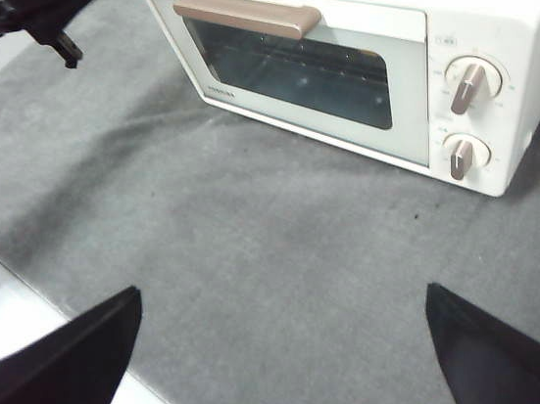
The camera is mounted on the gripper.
In the camera on the hand, the handle is how much up or down from the gripper center line? Answer: Jog 7 cm up.
What's the remaining forward stroke to the handle? Answer: About 26 cm along the axis.
Looking at the gripper, is the handle off to its left or its right? Answer: From what I can see, left.
